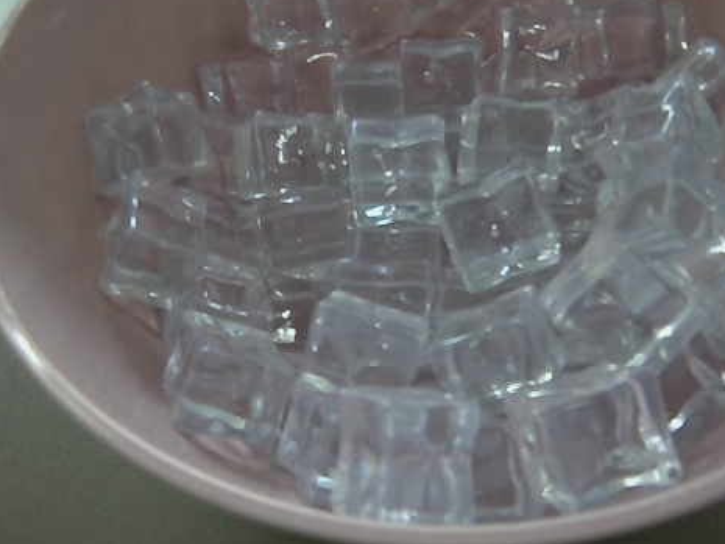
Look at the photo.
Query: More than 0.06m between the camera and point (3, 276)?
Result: yep
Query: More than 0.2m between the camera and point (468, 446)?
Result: nope
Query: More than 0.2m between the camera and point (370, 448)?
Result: nope
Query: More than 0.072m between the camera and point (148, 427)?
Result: yep
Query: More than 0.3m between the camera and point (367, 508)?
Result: nope
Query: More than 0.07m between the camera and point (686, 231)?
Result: yep
